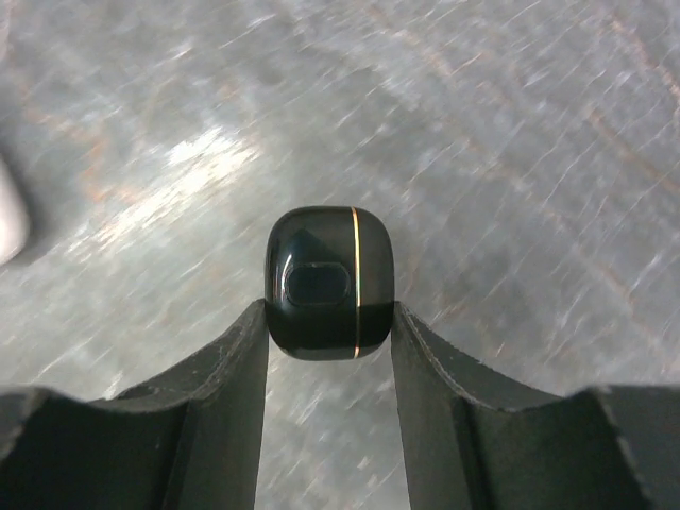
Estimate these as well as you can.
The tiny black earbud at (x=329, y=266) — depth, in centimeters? 13.3 cm, roughly.
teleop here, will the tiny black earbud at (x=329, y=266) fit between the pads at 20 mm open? no
